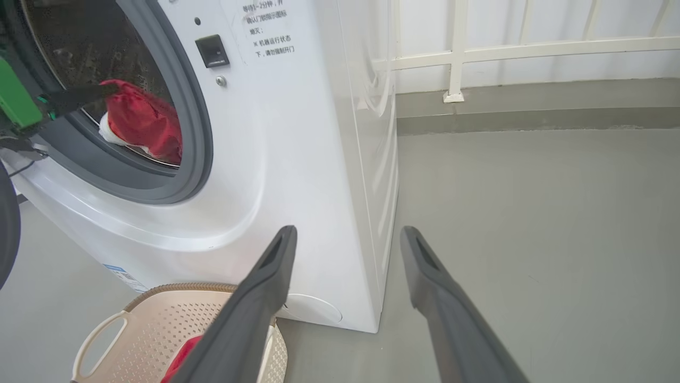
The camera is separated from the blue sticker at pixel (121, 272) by 0.506 meters.
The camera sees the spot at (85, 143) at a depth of 0.349 meters.
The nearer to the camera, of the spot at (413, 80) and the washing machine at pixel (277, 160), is the washing machine at pixel (277, 160).
